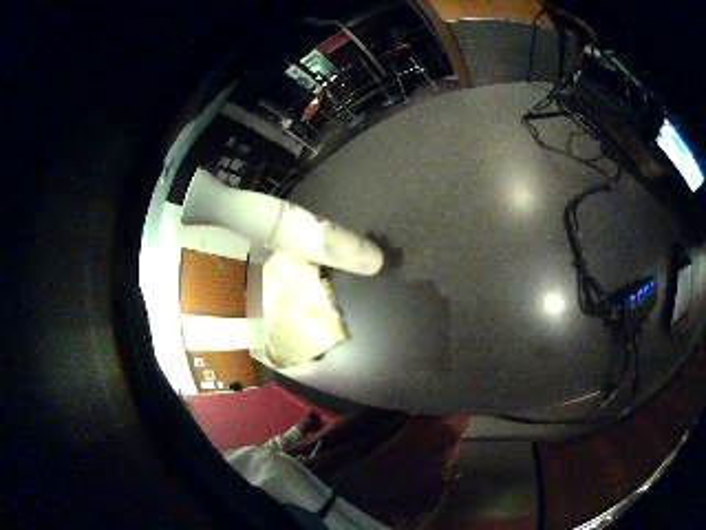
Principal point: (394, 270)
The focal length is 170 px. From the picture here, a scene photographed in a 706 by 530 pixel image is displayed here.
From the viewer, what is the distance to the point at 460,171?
226 millimetres

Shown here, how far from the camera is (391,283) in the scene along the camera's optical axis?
0.26 meters

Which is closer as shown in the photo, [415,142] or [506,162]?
[506,162]

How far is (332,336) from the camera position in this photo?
11.98 inches

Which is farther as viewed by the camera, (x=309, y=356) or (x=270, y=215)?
(x=309, y=356)

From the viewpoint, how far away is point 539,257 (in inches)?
6.25

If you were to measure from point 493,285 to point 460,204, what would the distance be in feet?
0.40

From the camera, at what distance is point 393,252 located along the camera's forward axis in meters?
0.27

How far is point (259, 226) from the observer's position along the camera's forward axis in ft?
0.40

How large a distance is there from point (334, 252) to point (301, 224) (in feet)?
0.18

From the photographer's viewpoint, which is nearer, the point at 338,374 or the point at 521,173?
the point at 521,173

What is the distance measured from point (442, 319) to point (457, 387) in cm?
9.8

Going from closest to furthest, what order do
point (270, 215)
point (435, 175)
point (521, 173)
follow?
point (270, 215) → point (521, 173) → point (435, 175)

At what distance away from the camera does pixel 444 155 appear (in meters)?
0.24

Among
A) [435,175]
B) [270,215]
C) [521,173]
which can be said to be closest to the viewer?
[270,215]

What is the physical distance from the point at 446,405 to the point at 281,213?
30.9cm

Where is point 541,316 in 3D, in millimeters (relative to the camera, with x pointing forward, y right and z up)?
(148, 171, -54)

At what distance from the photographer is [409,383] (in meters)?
0.22

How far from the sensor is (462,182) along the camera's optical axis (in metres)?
0.22

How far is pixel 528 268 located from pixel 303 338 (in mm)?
435

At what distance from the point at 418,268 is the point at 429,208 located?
0.09 metres

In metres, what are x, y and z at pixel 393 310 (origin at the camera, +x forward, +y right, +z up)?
(0.253, -0.002, -0.060)

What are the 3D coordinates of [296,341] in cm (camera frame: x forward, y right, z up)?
(34.1, -23.3, -16.7)
